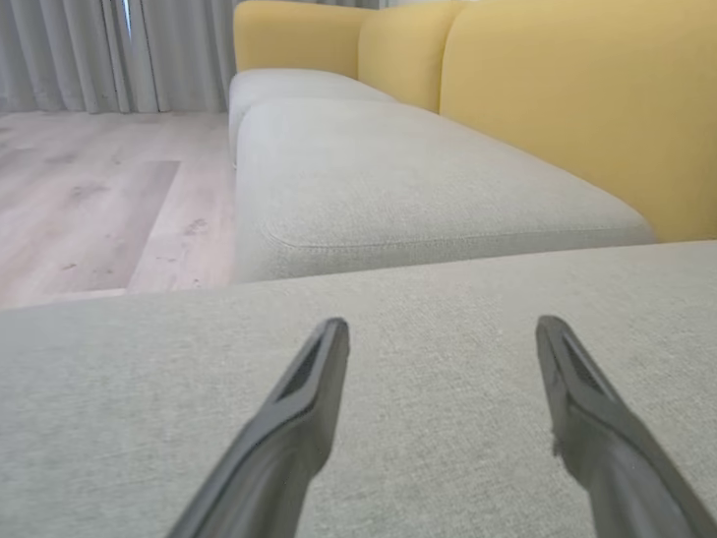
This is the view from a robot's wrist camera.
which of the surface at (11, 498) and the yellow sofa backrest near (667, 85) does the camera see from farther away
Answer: the yellow sofa backrest near (667, 85)
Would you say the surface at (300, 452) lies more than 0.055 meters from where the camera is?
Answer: yes
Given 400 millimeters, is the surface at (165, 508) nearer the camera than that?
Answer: yes
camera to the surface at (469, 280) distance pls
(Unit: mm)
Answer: 345 millimeters
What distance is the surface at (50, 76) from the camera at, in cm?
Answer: 316.6 centimeters
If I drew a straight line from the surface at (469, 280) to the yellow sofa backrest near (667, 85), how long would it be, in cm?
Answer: 54.5 centimeters
